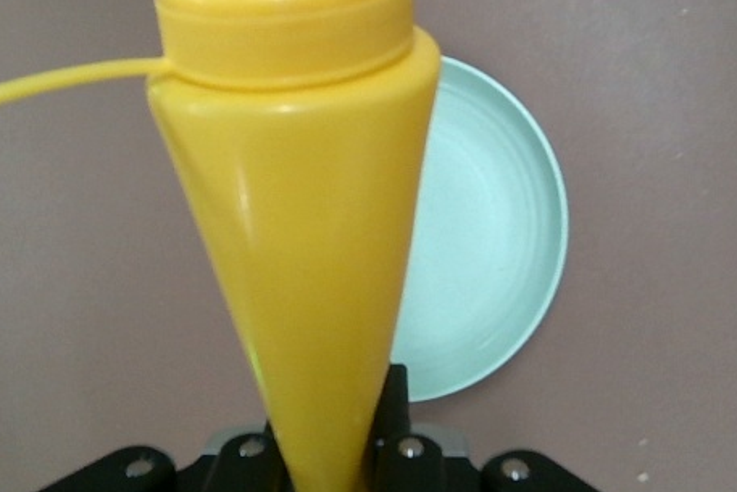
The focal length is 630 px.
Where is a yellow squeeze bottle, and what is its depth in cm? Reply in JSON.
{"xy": [292, 100], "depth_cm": 7.3}
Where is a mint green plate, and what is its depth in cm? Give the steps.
Location: (492, 215)
Endpoints: (464, 388), (514, 95)
Span in the image = √((514 − 464)² + (388 − 95)²) = 297 px
True span ≈ 16.0 cm
Depth = focal length × true span ÷ span in the image = 630 × 16.0 ÷ 297 = 33.9 cm
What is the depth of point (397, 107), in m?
0.08
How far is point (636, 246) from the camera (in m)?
0.34
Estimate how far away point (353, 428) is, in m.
0.11
